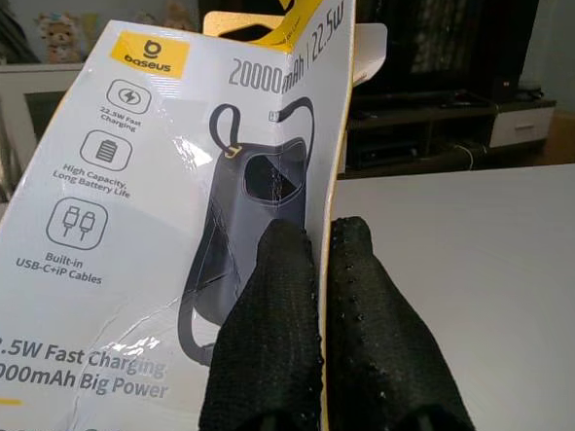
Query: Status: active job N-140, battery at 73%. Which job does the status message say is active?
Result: Job N-140
Query: Is pixel (345, 372) or pixel (77, 112) the nearer one?
Result: Pixel (345, 372)
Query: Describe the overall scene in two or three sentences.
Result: Two dark gripper fingers are at the edge of a white and yellow Baseus power bank box, above a pale tabletop. Behind it is a living area with a low cabinet and a dark screen. A small plush-like figure sits on a piece of furniture at the upper left.
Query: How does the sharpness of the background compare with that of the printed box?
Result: The background is softer and blurrier than the box.
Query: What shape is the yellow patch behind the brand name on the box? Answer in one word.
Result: Rectangle
Query: Roughly how far is the package at (158, 221) from pixel (345, 372) in the actual scene in cm?
Result: Approx. 8.2 centimeters
